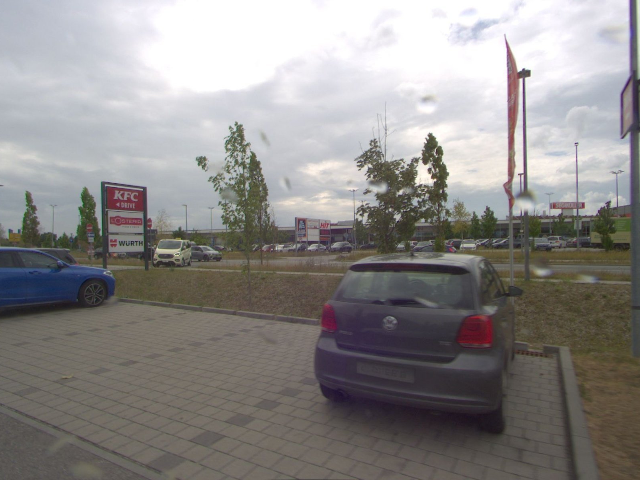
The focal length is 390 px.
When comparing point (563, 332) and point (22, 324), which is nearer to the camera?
point (22, 324)

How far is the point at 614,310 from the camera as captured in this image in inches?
452

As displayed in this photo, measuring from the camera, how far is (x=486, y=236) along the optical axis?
187ft

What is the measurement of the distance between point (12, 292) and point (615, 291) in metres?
16.1

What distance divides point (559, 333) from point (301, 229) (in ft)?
127

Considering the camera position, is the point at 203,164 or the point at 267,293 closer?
the point at 203,164

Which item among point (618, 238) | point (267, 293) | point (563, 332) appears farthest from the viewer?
point (618, 238)

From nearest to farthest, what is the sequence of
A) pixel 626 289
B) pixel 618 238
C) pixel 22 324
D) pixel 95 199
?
pixel 22 324
pixel 626 289
pixel 95 199
pixel 618 238

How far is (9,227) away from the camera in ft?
215

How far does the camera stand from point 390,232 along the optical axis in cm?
1153

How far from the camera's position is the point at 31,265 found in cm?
969

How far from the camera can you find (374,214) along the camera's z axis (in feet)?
33.7

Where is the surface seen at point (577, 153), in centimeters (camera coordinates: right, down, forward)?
(2556, -832, 3972)

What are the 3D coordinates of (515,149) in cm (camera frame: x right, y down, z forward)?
(469, -207, 955)

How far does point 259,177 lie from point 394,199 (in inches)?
638

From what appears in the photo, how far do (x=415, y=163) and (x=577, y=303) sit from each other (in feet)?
20.8

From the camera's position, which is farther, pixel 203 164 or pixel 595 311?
pixel 203 164

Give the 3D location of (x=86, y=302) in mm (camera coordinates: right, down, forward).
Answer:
(-5912, 1515, 9785)

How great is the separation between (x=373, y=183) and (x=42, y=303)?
925 centimetres

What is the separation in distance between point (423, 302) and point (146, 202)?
2082 centimetres

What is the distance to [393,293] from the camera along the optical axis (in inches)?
143

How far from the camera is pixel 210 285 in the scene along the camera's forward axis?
58.9ft

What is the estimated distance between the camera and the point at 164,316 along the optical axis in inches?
338
